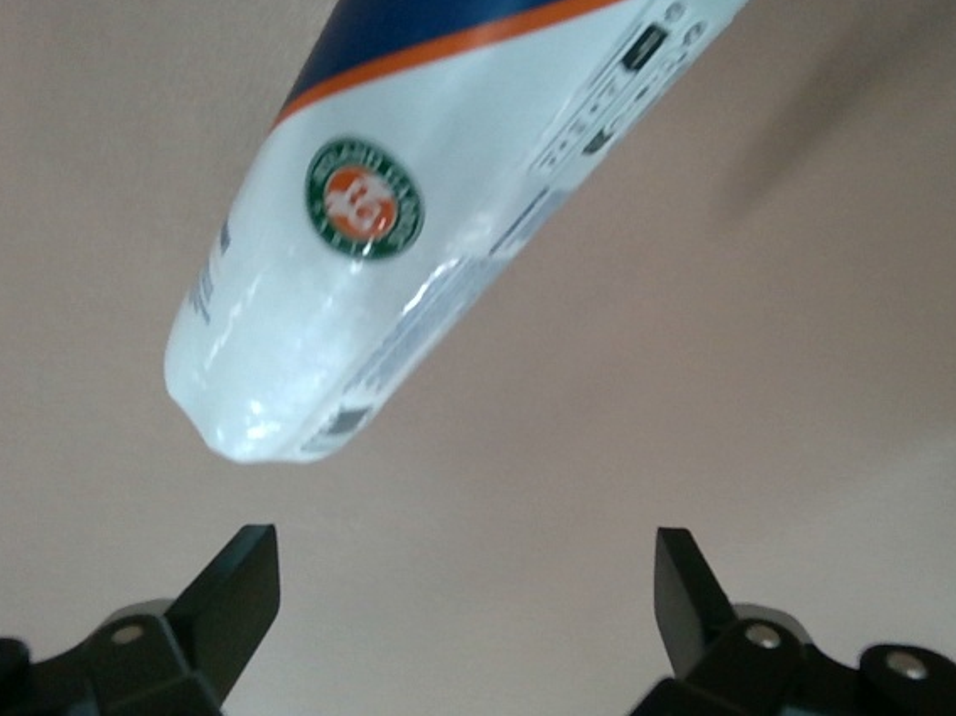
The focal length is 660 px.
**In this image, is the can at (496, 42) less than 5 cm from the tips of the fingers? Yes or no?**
No.

